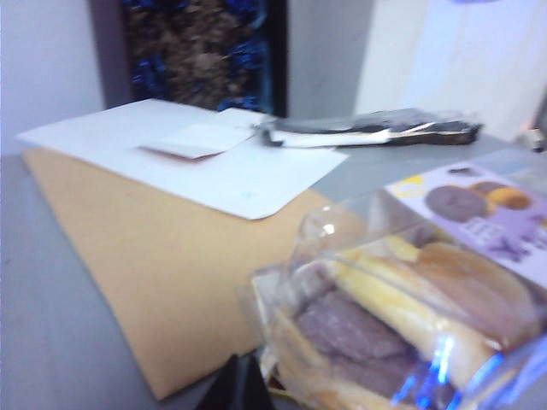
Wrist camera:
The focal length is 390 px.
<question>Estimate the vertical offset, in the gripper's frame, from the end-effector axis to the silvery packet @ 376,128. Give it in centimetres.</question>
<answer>3.1 down</answer>
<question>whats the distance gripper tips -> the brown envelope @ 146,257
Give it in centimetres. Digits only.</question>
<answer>10.9</answer>
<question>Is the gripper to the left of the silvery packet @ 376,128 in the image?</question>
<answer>Yes</answer>
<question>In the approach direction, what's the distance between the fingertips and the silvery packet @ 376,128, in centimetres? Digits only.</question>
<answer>28.1</answer>
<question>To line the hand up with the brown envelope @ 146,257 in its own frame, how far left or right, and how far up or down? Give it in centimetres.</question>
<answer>5.7 left / 3.4 down</answer>
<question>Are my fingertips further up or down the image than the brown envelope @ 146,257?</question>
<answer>Down</answer>
